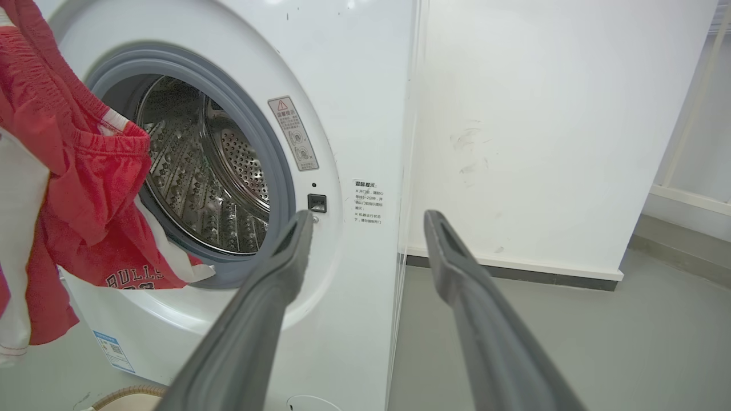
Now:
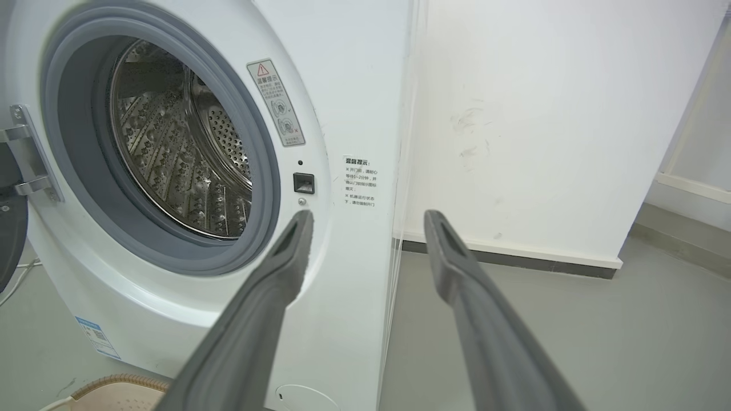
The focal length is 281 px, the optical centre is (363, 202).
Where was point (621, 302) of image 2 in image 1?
[623, 313]
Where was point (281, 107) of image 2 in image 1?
[297, 137]
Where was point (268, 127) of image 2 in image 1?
[285, 153]
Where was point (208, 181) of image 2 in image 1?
[220, 200]
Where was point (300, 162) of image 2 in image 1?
[314, 184]
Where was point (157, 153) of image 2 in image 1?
[173, 174]
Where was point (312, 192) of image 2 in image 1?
[324, 211]
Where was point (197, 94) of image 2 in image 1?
[211, 118]
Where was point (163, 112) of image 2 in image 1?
[180, 135]
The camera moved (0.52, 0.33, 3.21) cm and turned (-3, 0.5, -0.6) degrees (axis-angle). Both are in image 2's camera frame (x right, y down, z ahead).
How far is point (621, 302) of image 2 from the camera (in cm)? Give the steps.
Same point in image 1: (623, 313)
Lens distortion: too large to triangulate
Depth ≈ 77.9 cm
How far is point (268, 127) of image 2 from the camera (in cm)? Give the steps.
Same point in image 1: (285, 153)
Lens distortion: small
With the camera's turn undone = (285, 153) rotated by (3, -0.5, 0.6) degrees = (282, 137)
Shift in x = 282 − 268 = 14 px
Pixels from centre = 282 − 363 = -81 px
Depth = (focal length × move right − pixels from centre × move ahead) / shift = (281 × 0.52 − (-81) × 3.21) / 14 = (146.12 − (-260.01)) / 14 = 406.13 / 14 = 29.0 cm
